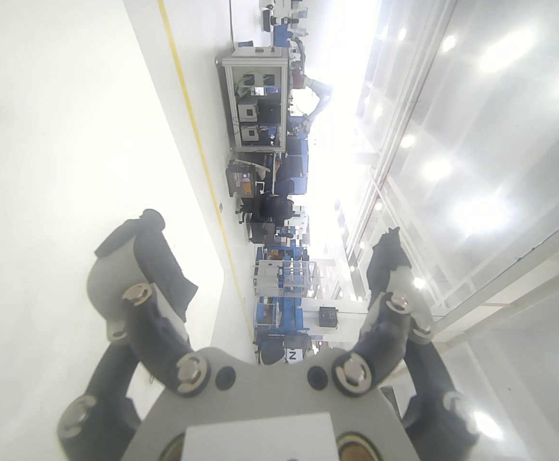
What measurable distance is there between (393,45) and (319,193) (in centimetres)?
475.9

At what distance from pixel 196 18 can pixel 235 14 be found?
5.596 ft

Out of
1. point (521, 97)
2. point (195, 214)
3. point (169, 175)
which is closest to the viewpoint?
point (169, 175)

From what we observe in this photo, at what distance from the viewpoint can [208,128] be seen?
248.5 cm

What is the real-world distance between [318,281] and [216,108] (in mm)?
6423

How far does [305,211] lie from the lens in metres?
5.337

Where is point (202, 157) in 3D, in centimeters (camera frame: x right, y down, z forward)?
(-85.5, -81.7, 233.2)

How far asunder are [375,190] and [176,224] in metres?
7.995

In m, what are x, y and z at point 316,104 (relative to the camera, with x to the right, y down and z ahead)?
(0.634, -2.182, 3.646)

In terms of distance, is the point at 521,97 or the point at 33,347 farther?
the point at 521,97

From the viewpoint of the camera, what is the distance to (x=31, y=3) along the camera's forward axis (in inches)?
8.30

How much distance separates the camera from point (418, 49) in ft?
18.161

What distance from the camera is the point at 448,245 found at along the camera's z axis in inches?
211.93

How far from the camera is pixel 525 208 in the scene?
3.847m

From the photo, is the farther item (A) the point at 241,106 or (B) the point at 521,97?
(B) the point at 521,97

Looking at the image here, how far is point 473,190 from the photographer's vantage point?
4.694m

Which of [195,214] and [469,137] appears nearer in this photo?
[195,214]

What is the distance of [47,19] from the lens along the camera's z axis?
226mm

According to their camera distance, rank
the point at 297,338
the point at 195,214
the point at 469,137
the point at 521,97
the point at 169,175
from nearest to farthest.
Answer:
the point at 169,175
the point at 195,214
the point at 521,97
the point at 469,137
the point at 297,338

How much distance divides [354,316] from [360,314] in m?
0.204

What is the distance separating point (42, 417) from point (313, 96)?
430.0 centimetres

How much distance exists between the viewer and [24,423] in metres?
0.222

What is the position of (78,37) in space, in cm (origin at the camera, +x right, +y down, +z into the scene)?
(-25.6, -24.5, 26.2)
